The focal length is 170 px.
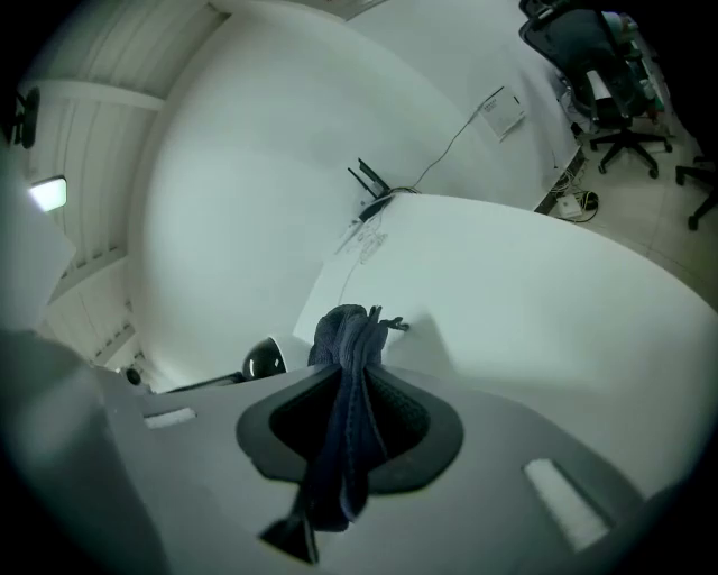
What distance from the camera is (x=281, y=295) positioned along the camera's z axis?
48.70 inches

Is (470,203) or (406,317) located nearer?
(406,317)

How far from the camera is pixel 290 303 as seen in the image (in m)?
1.271

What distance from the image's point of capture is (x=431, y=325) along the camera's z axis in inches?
5.74

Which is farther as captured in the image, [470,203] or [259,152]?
[259,152]

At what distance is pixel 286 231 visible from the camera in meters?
1.011

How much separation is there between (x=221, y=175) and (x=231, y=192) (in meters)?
0.138

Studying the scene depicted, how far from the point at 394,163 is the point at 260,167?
772mm

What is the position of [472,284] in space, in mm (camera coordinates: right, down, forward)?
(103, 2, 133)

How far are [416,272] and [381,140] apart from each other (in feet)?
3.048

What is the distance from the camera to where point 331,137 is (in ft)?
2.468

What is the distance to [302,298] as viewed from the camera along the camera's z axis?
4.095 ft

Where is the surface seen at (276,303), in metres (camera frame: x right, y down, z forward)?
(-0.633, 0.168, 1.272)

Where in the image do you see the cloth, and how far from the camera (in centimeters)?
(346,331), 11.5 centimeters

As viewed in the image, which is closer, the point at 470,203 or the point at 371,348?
the point at 371,348

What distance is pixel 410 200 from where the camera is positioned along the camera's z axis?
467 mm

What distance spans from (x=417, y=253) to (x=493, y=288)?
5.63 inches

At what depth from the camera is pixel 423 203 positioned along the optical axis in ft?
1.182
